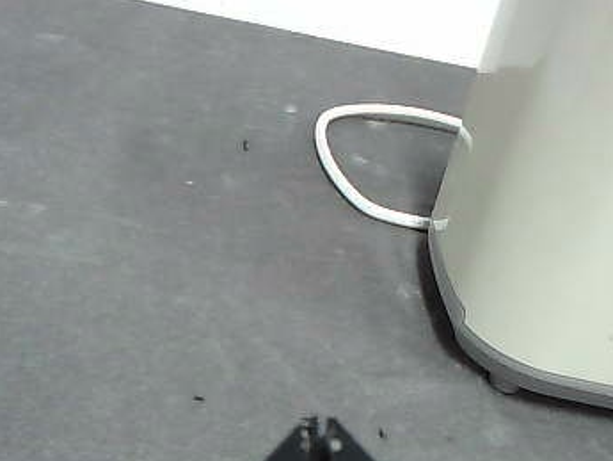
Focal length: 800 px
- In three-dimensional space, how far apart are the spot at 292,113 and the spot at 237,267?
1) 21.8 centimeters
2) 12.4 centimeters
- 1
- Out of the spot at 416,362 and the spot at 292,113, which is closer in?
1) the spot at 416,362
2) the spot at 292,113
- 1
- Compared with the spot at 208,13, is the spot at 141,221 closer to the camera?
1) Yes
2) No
- 1
- Which one is more in the foreground, the spot at 354,29 or the spot at 125,64?
1) the spot at 125,64
2) the spot at 354,29
- 1
